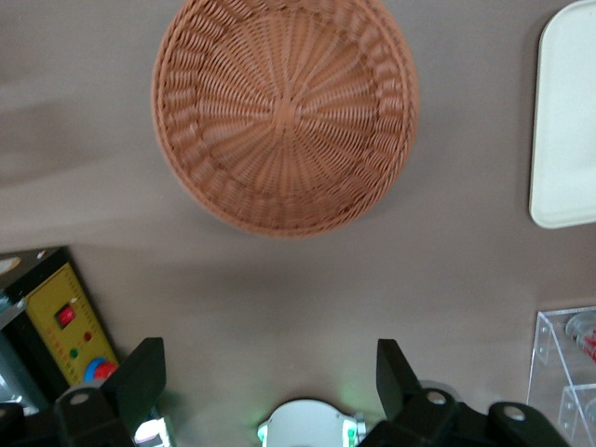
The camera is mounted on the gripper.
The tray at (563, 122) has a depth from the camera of forty-four centimetres.
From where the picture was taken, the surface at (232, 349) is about sixty-two centimetres away.
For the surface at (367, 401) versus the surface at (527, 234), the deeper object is the surface at (367, 401).
